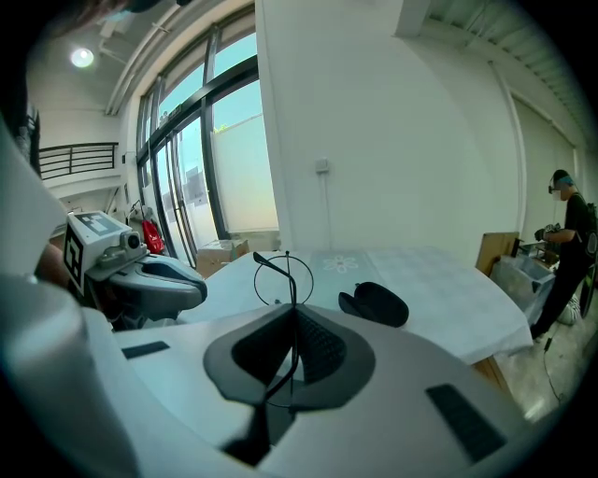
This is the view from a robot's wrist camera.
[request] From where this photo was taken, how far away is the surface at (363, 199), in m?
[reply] 0.829 m.
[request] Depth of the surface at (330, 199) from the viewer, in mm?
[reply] 894 mm.
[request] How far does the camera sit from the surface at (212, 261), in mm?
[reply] 1200 mm.
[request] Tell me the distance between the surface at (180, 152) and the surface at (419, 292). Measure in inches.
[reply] 108.0 in.
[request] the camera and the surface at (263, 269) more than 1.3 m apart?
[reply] No.
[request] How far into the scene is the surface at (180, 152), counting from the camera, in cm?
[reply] 151.8 cm.
